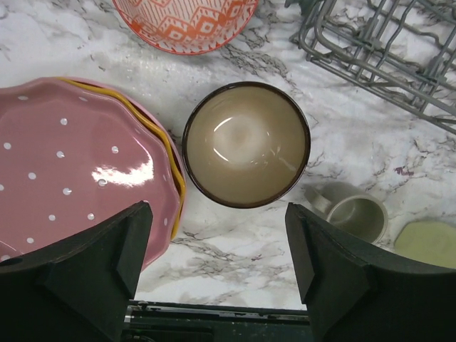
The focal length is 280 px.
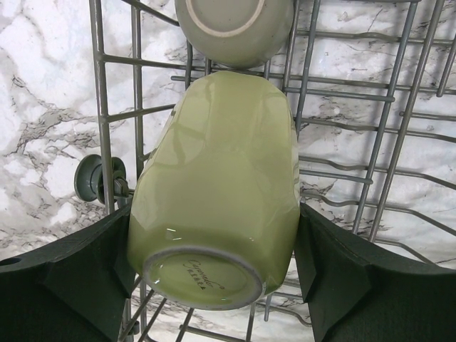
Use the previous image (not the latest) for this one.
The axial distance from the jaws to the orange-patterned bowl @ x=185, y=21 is 18.8 cm.
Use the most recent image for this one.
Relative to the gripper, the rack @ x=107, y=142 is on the left.
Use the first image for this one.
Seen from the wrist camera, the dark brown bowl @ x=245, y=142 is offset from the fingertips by 2.3 cm right.
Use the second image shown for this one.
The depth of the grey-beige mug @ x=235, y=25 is 13.6 cm.
